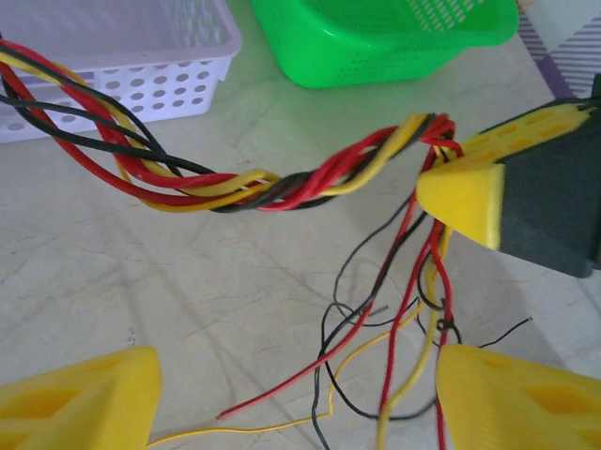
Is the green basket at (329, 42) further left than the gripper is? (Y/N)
N.
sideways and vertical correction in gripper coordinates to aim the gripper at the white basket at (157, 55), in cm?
It's 8.2 cm left and 6.8 cm up.
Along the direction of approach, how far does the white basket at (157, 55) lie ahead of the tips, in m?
It's 0.170 m.
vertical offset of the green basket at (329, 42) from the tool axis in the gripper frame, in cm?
Move the gripper 7.6 cm up.
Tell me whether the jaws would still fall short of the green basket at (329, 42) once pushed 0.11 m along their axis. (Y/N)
Y.
